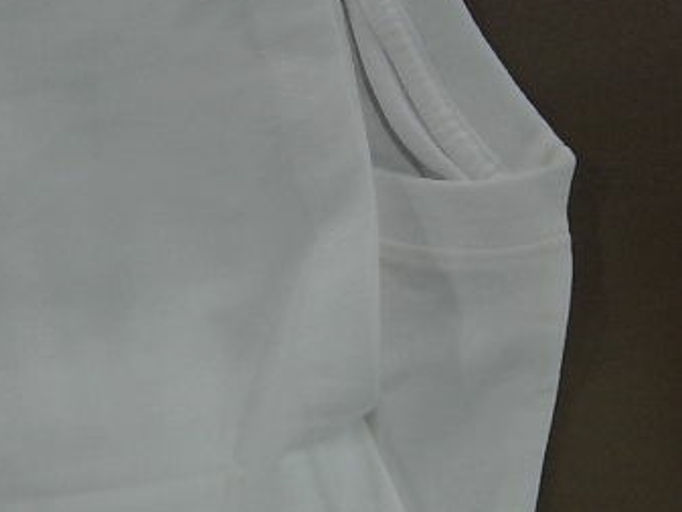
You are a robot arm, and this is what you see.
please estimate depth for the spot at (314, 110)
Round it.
About 11 in from the camera.
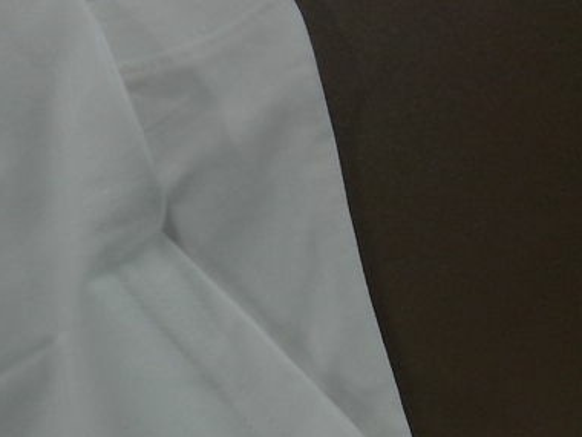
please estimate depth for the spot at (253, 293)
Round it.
About 8 in from the camera.
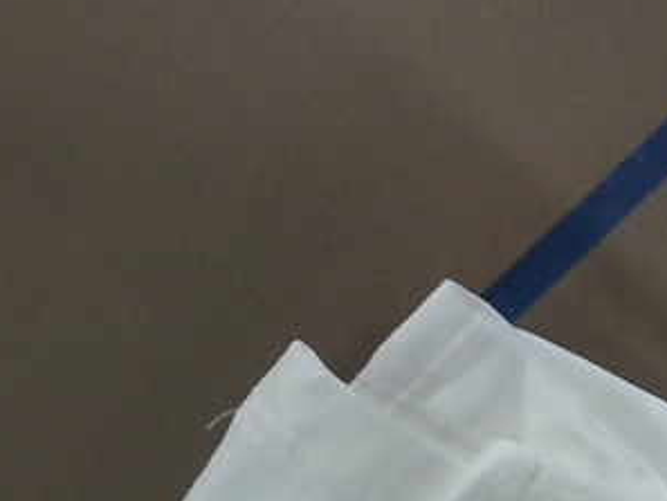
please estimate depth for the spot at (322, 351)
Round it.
About 10 in from the camera.
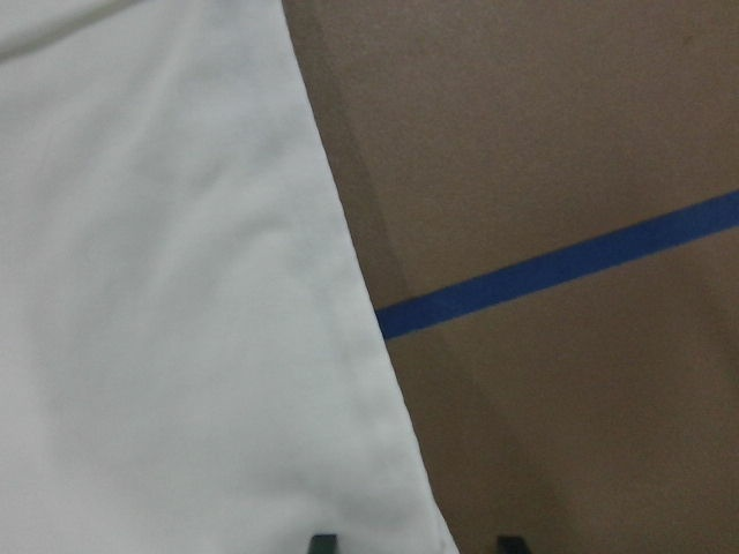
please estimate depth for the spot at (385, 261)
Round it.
About 6 in from the camera.
